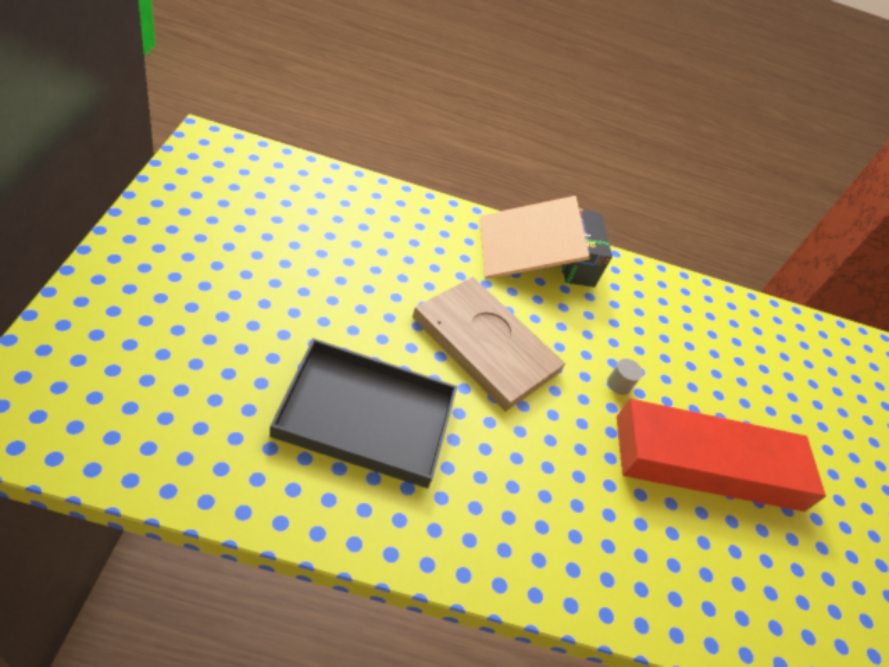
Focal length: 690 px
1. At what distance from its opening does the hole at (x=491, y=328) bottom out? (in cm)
0.4
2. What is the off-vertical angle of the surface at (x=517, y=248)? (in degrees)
62
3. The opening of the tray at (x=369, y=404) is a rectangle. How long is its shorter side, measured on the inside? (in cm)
10.6
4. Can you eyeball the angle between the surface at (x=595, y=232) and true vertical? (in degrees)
90
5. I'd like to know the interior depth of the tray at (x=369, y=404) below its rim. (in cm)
1.7
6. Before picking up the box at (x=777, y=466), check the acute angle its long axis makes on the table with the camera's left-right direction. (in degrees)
5
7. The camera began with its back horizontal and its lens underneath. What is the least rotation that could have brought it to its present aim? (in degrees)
42
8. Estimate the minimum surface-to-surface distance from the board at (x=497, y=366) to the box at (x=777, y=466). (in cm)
7.7
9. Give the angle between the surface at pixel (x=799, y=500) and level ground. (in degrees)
90
